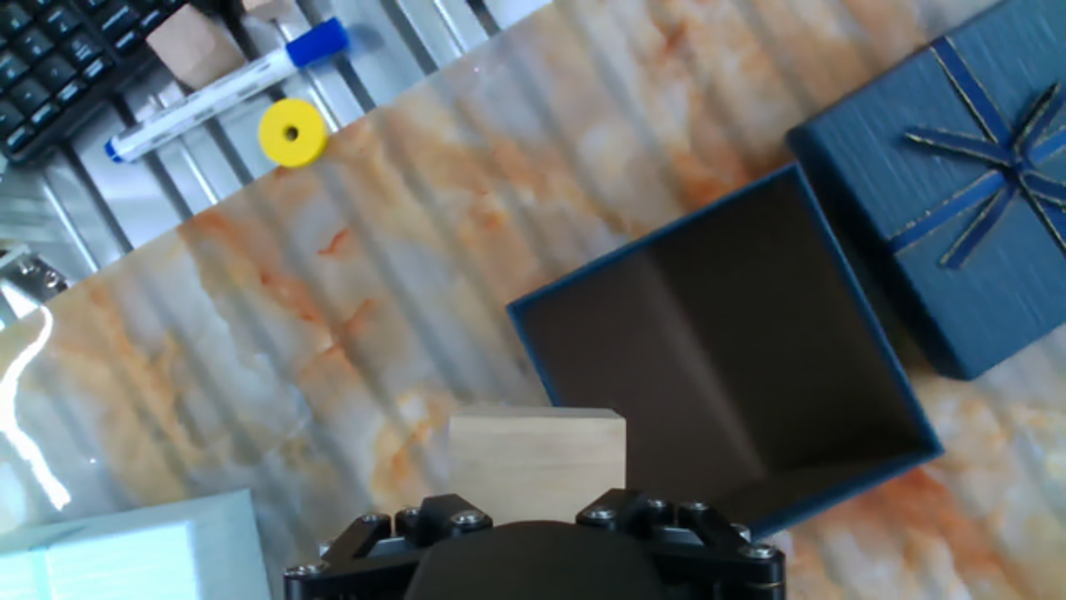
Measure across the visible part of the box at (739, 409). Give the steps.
True size ≈ 15.7 cm
Endpoints: (651, 233), (795, 521)
Size in the image = √((795 - 651)² + (521 - 233)²) = 322 px
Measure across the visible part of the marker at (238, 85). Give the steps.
True size ≈ 14.5 cm
Endpoints: (109, 154), (345, 30)
Size in the image = √((345 - 109)² + (154 - 30)²) = 267 px
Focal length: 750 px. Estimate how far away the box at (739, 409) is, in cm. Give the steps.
Distance from the camera = focal length · true size / size in the image = 750 · 15.7 / 322 = 36.6 cm
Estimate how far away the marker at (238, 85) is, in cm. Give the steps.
Distance from the camera = focal length · true size / size in the image = 750 · 14.5 / 267 = 40.7 cm
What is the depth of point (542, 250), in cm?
41.1
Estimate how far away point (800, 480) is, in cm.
39.4
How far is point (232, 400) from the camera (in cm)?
42.4
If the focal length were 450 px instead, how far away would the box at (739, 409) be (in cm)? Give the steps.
Distance from the camera = focal length · true size / size in the image = 450 · 15.7 / 322 = 21.9 cm
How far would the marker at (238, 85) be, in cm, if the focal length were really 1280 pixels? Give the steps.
Distance from the camera = focal length · true size / size in the image = 1280 · 14.5 / 267 = 69.5 cm
